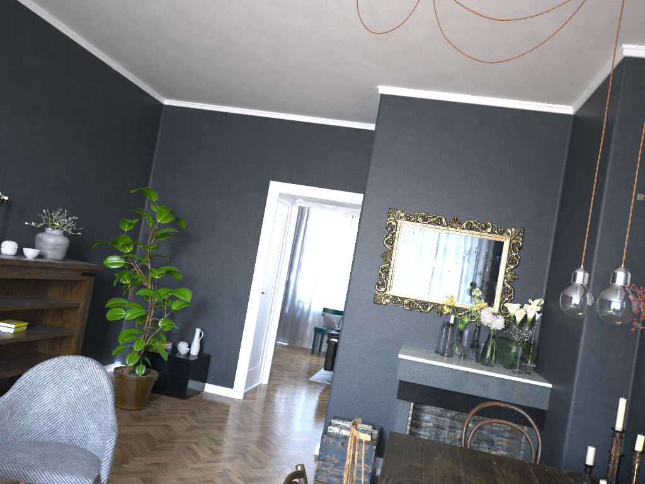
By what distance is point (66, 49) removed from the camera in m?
4.49

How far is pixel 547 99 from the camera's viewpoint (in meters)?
4.20

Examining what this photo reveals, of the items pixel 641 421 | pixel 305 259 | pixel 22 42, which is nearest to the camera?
pixel 641 421

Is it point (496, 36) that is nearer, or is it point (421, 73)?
point (496, 36)

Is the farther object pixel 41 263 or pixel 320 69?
pixel 320 69

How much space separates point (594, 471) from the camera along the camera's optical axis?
3088 mm

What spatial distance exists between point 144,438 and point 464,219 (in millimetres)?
2930

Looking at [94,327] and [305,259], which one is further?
[305,259]

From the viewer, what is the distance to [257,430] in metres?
4.78

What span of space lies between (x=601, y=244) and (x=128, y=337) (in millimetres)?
3681

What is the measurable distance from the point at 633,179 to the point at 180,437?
357 centimetres

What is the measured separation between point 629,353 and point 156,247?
367 centimetres

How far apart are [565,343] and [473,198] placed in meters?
1.39

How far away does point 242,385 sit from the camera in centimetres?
576

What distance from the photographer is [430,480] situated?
2121mm

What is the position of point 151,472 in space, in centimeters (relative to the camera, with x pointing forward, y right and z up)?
(352, -108, -140)

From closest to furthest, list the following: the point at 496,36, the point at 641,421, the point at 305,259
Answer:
the point at 641,421 < the point at 496,36 < the point at 305,259

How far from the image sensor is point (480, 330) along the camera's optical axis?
4302 mm

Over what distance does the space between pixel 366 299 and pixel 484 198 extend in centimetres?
122

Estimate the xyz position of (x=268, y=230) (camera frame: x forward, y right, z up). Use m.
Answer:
(5.80, -0.57, 0.21)

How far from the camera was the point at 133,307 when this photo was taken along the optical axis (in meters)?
4.72

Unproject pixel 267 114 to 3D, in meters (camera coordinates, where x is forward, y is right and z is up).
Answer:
(5.92, -0.58, 1.45)

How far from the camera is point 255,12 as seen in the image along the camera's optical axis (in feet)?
11.8
